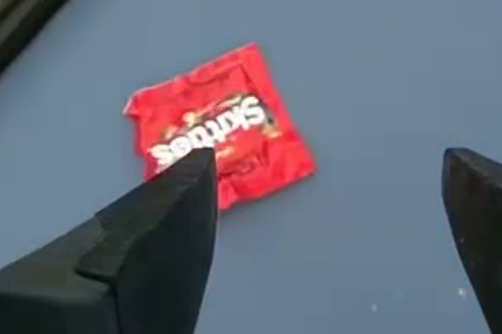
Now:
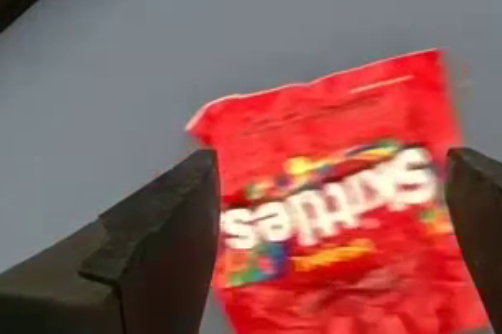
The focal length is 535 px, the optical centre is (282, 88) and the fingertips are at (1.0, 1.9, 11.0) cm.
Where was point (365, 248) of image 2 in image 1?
[231, 150]
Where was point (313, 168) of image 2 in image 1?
[197, 116]
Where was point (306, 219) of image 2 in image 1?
[198, 142]
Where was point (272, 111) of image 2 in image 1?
[170, 91]
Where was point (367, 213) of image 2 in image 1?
[231, 133]
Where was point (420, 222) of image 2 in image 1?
[260, 133]
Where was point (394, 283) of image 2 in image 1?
[250, 165]
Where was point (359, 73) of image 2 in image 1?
[214, 64]
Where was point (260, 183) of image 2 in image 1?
[171, 129]
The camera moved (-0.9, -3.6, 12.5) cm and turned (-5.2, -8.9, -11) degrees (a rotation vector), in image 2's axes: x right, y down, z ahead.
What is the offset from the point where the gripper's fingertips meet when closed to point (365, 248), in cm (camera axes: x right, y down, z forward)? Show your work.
Same point in image 1: (231, 150)
Lens distortion: small
Corrected for the turn = (231, 150) rotated by (5.2, 8.9, 11) degrees = (308, 98)
Parallax in y = 98 - 248 = -150 px
Pixels from centre = 98 - 88 = 10 px
Depth = (focal length * move down - pixels from centre * move ahead) / parallax = (535 * (-3.6) - 10 * 12.5) / (-150) = (-1926 - 125) / (-150) = -2051 / (-150) = 13.7 cm
Right of the camera = (x - centre x) * depth / focal length = (365 - 282) * 13.7 / 535 = 2.1 cm
Down from the camera = (y - centre y) * depth / focal length = (248 - 88) * 13.7 / 535 = 4.1 cm
From the fingertips = (right, down, depth) - fingertips = (2.1, 4.1, 13.7) - (1.0, 1.9, 11.0) = (1.1, 2.2, 2.7) cm
Between the fingers? no
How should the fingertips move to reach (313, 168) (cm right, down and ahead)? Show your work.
Same point in image 1: (197, 116)
Lens distortion: small
Corrected for the turn = (197, 116) rotated by (5.2, 8.9, 11) degrees = (281, 59)
Parallax in y = 59 - 168 = -109 px
Pixels from centre = 59 - 88 = -29 px
Depth = (focal length * move down - pixels from centre * move ahead) / parallax = (535 * (-3.6) - (-29) * 12.5) / (-109) = (-1926 - (-362.5)) / (-109) = -1563.5 / (-109) = 14.3 cm
Right of the camera = (x - centre x) * depth / focal length = (313 - 282) * 14.3 / 535 = 0.8 cm
Down from the camera = (y - centre y) * depth / focal length = (168 - 88) * 14.3 / 535 = 2.1 cm
From the fingertips = (right, down, depth) - fingertips = (0.8, 2.1, 14.3) - (1.0, 1.9, 11.0) = (-0.2, 0.2, 3.3) cm
Between the fingers? no
